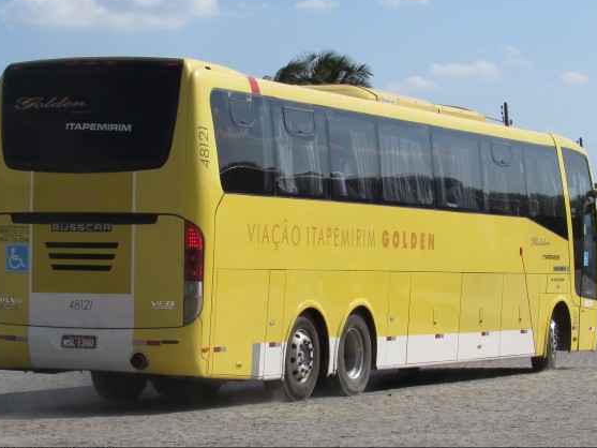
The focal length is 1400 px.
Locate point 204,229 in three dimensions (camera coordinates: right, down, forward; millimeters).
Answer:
(-968, 60, 14397)

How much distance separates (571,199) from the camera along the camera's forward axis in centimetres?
2368

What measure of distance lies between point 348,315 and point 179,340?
348 cm

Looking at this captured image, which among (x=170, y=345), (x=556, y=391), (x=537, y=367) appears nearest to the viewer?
(x=170, y=345)

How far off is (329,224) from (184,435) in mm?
4946

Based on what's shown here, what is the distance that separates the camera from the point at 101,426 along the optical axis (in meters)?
13.2

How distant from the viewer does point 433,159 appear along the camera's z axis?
19268 mm

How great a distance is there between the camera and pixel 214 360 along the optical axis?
1455 centimetres

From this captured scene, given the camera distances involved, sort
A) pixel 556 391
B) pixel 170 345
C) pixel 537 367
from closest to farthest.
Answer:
pixel 170 345
pixel 556 391
pixel 537 367

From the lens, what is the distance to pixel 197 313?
47.0 ft

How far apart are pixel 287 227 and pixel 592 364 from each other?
404 inches

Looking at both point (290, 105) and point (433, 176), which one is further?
point (433, 176)

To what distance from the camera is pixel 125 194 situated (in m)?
14.5

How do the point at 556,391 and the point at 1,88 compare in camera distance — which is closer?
the point at 1,88

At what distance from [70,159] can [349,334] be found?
14.9 feet

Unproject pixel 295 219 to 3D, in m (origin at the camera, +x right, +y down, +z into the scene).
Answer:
(-0.04, -0.06, 16.06)

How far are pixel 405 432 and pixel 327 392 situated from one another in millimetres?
4832

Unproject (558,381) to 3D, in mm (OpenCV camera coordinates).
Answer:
(3754, 2263, 20223)

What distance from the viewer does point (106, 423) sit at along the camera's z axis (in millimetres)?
13482

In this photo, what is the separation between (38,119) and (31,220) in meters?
1.08

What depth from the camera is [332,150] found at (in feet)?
55.4

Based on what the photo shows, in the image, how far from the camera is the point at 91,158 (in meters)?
14.6

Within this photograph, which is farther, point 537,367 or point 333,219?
point 537,367
